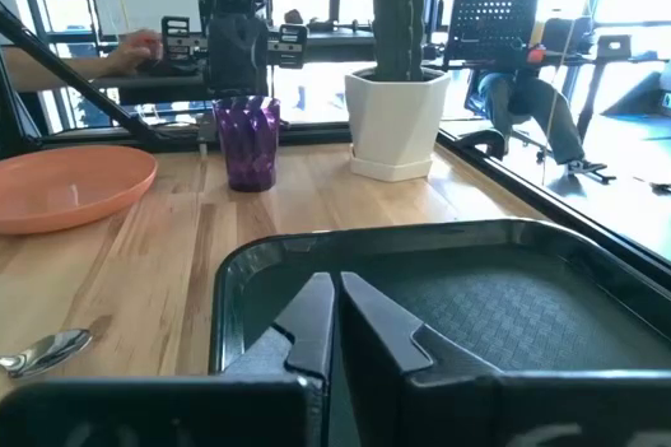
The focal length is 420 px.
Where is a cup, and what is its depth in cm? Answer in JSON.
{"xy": [247, 115], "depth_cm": 50.9}
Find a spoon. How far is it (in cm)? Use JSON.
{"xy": [55, 349], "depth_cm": 29.0}
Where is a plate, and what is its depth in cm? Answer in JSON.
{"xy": [46, 191], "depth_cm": 57.0}
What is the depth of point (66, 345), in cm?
29.1
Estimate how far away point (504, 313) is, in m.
0.336
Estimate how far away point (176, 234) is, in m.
0.461
